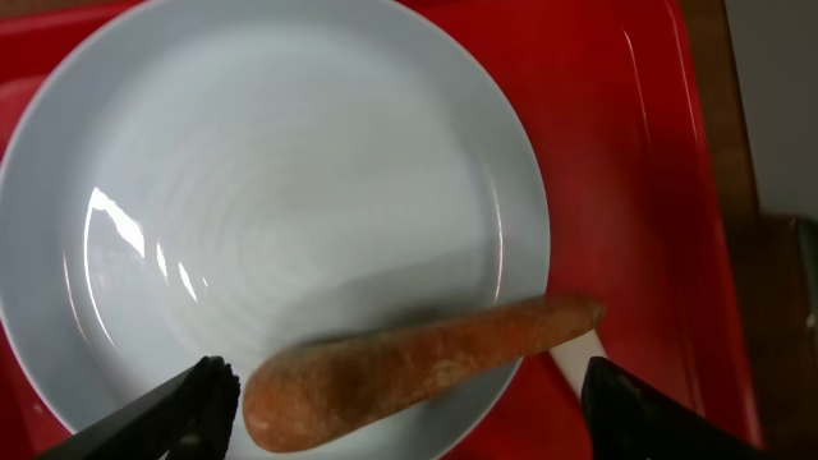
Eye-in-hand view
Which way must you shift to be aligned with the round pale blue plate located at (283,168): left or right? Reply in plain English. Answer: For the round pale blue plate located at (283,168), it's left.
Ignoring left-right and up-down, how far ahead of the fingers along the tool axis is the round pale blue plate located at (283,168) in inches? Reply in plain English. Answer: Roughly 3.1 inches ahead of the tips.
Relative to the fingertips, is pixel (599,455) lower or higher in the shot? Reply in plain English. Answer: In the shot, pixel (599,455) appears lower than the fingertips.
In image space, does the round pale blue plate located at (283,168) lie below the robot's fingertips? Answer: No.
